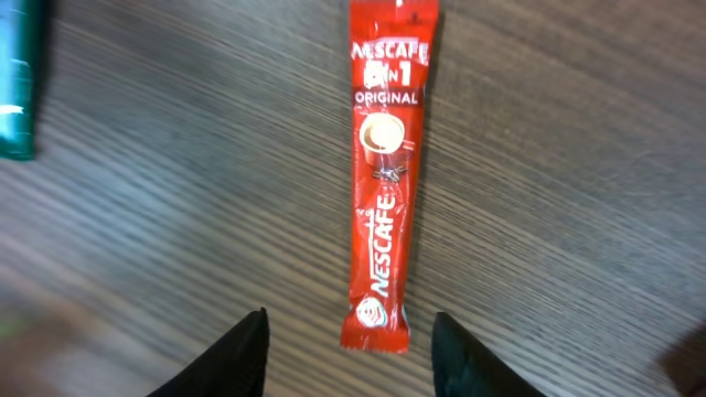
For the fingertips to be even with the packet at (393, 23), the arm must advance 3.0 inches.
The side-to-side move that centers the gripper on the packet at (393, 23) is 0.6 inches right.
